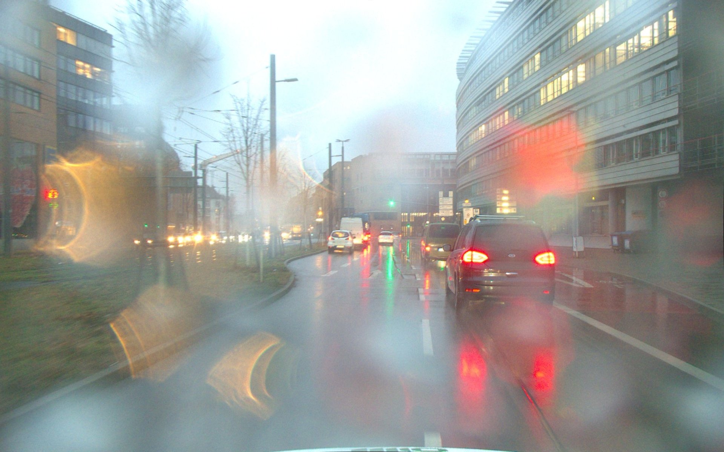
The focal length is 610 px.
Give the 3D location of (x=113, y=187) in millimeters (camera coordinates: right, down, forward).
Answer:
(-26303, -3487, 62979)

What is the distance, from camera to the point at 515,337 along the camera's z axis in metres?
10.6

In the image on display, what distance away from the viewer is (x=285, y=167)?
33.3 metres

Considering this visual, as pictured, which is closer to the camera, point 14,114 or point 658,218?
point 658,218

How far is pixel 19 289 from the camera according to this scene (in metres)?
15.4

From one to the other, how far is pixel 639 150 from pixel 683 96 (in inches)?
196

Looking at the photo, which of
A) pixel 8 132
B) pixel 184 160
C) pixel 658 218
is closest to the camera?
pixel 184 160

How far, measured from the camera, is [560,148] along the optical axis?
54.7m

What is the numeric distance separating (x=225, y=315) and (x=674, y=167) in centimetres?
3307

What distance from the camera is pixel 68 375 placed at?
5676 millimetres

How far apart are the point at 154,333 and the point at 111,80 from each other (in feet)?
14.1

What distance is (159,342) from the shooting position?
721 cm

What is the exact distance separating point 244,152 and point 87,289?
7.55 m

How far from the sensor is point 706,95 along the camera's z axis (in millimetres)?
35933

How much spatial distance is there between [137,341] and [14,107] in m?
62.2

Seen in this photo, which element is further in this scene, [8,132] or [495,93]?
[8,132]

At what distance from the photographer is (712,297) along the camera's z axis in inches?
549

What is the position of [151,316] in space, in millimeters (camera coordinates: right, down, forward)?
(-3320, 1383, 9343)

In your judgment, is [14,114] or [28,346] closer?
[28,346]

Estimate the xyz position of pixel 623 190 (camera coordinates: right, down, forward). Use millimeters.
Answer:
(18309, -2158, 43577)

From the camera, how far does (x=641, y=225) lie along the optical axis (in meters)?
42.9

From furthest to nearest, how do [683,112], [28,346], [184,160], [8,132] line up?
[8,132] → [683,112] → [184,160] → [28,346]

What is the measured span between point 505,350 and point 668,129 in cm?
3105
